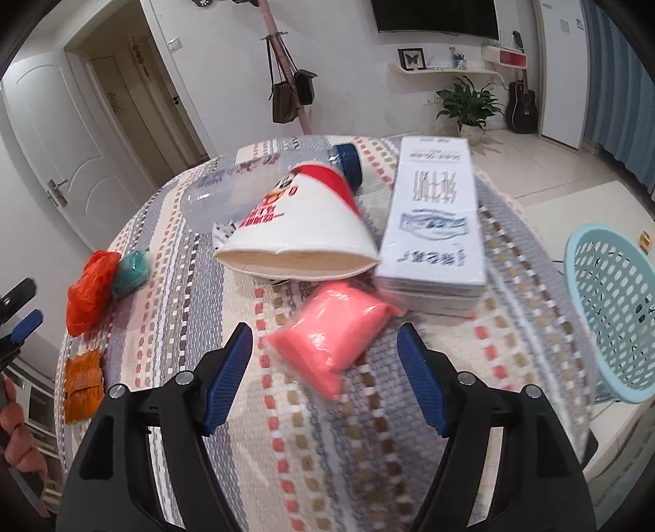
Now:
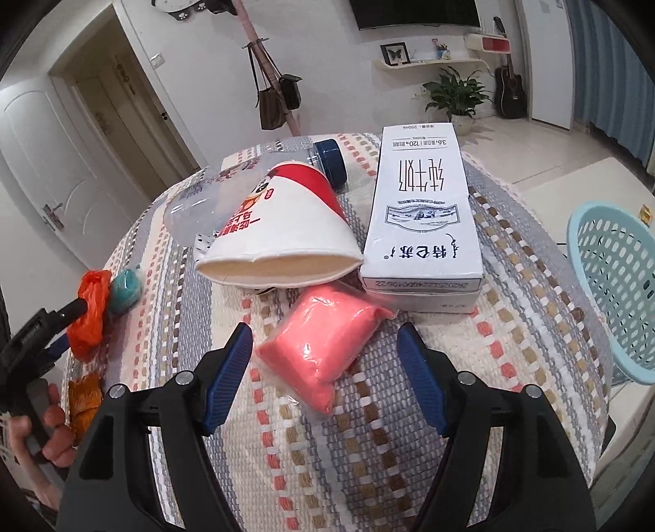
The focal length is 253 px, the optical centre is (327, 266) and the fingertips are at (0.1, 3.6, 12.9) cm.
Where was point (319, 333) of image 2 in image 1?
[332, 325]
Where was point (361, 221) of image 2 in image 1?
[374, 223]
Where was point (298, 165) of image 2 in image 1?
[321, 166]
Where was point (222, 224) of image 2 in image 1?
[239, 215]
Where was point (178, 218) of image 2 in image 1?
[195, 205]
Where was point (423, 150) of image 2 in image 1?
[438, 163]
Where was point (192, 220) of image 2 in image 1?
[207, 208]
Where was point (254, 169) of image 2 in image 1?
[274, 165]
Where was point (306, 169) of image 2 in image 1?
[327, 171]
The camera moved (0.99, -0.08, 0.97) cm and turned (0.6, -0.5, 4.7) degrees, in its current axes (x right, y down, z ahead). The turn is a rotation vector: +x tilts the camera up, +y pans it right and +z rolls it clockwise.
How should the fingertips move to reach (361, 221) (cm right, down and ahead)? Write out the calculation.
In image 1: (374, 223)
Lens distortion: small
Corrected for the turn = (374, 223) rotated by (-0.6, 0.5, -4.7) degrees = (373, 222)
Disparity in x = 373 - 361 = 12 px
Pixels from centre = 373 - 327 = 46 px
Depth = (focal length * move right - pixels from centre * move ahead) / disparity = (253 * 0.99 - 46 * 0.97) / 12 = (250.47 - 44.62) / 12 = 205.85 / 12 = 17.2 cm
Right of the camera = (x - centre x) * depth / focal length = (361 - 327) * 17.2 / 253 = 2.3 cm
Down from the camera = (y - centre y) * depth / focal length = (221 - 266) * 17.2 / 253 = -3.1 cm
Offset = (right, down, depth) - fingertips = (2.3, -3.1, 17.2) - (0.1, 3.6, 12.9) = (2.2, -6.7, 4.3) cm
Between the fingers? no
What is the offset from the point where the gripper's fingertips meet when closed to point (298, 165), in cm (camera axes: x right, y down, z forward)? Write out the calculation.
In image 1: (321, 166)
Lens distortion: small
Corrected for the turn = (321, 166) rotated by (-0.6, 0.5, -4.7) degrees = (315, 170)
Disparity in x = 315 - 298 = 17 px
Pixels from centre = 315 - 327 = -12 px
Depth = (focal length * move right - pixels from centre * move ahead) / disparity = (253 * 0.99 - (-12) * 0.97) / 17 = (250.47 - (-11.64)) / 17 = 262.11 / 17 = 15.4 cm
Right of the camera ~ -1.9 cm
Down from the camera ~ -6.5 cm
Offset = (right, down, depth) - fingertips = (-1.9, -6.5, 15.4) - (0.1, 3.6, 12.9) = (-2.0, -10.1, 2.5) cm
Between the fingers? no
